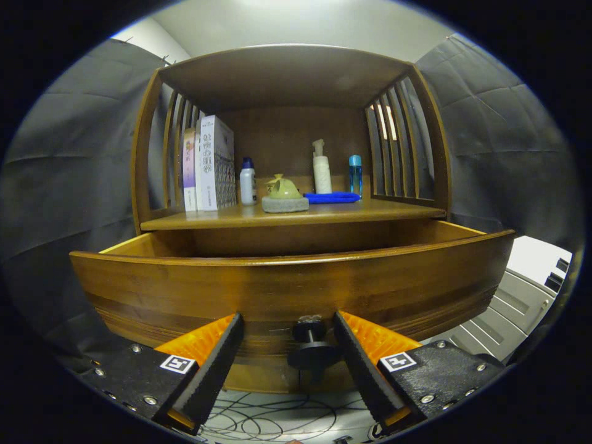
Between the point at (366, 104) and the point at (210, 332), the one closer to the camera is the point at (210, 332).
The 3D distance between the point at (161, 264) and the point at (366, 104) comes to 70.0 cm.
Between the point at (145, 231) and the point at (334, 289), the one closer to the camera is the point at (334, 289).
